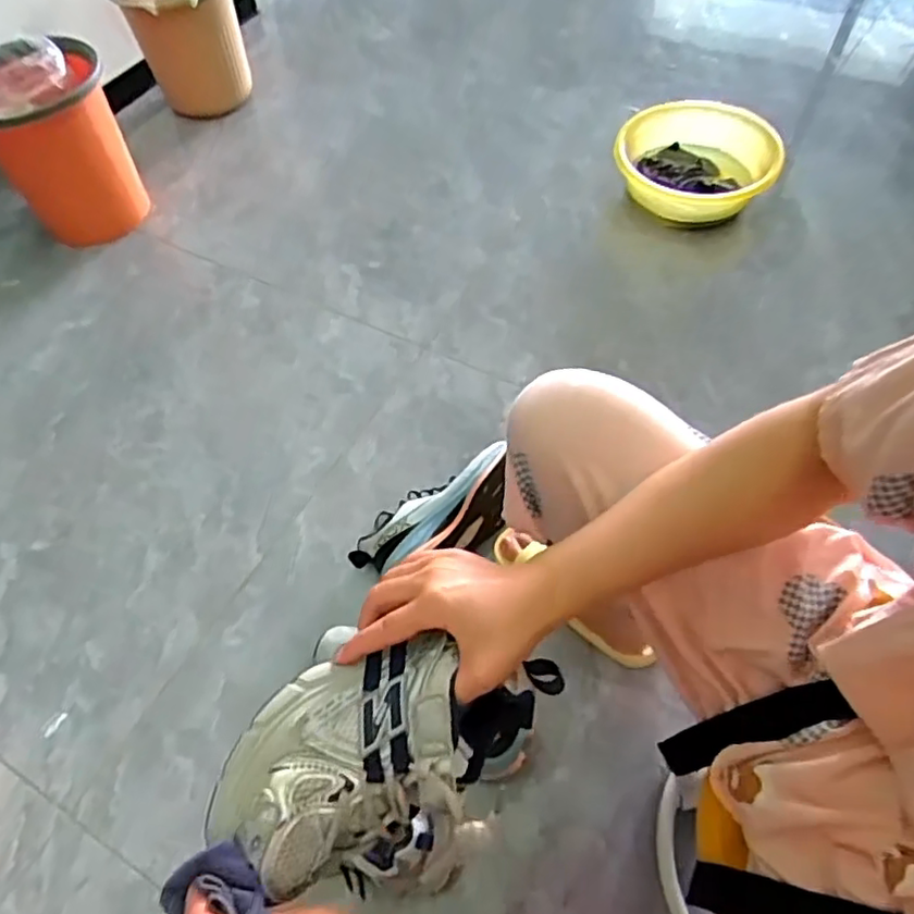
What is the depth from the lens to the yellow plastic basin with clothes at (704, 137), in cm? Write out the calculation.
Edges: (614, 161), (785, 161)
Physical size across the view ≈ 31.5 cm
Size in pixels = 785 - 614 = 171 px
Focal length ≈ 670 px
Depth = focal length * physical size / size in pixels = 670 * 31.5 / 171 = 123.4 cm
